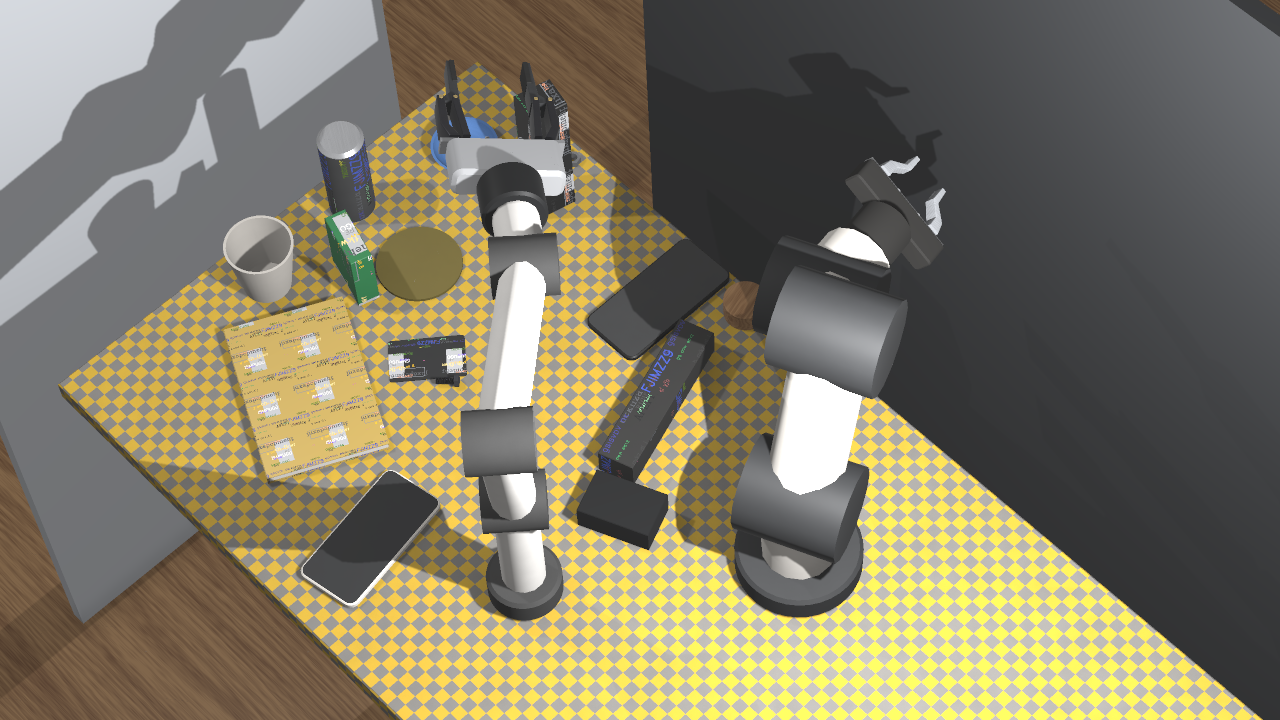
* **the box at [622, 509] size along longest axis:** 0.1 m
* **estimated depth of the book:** 3.4 m
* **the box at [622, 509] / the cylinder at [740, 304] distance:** 0.3 m
